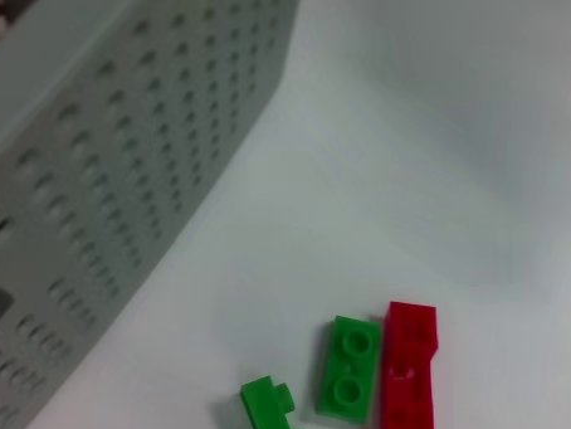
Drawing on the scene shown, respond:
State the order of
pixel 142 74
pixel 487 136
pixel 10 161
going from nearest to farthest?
pixel 10 161
pixel 142 74
pixel 487 136

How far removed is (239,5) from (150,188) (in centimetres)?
4.8

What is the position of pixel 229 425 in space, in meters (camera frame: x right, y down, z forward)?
(-0.017, 0.065, 0.235)

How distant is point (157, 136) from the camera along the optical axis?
17.1cm

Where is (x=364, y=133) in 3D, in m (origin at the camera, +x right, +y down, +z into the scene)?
(0.028, -0.028, 0.270)

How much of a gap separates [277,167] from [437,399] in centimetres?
9.3

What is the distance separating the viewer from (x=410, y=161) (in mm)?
268

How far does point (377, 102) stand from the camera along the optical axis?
10.80 inches

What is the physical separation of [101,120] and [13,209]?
0.89 inches

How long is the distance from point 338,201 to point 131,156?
110 mm

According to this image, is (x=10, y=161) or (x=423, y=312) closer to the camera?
(x=10, y=161)

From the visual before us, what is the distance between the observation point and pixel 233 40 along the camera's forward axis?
0.183 metres

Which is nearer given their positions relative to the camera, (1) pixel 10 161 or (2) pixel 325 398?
(1) pixel 10 161

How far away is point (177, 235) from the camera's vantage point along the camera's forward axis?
0.791 ft

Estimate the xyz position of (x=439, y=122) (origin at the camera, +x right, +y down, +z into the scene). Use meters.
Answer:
(0.055, -0.033, 0.274)

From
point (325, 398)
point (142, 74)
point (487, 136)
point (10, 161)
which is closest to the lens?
point (10, 161)

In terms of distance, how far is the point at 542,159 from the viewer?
273 millimetres

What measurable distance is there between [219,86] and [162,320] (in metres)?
0.087

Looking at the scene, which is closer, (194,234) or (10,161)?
(10,161)

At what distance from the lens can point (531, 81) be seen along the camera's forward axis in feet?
0.926

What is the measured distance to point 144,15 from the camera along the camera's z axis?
5.11 inches

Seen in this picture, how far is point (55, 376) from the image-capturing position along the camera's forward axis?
0.209 metres
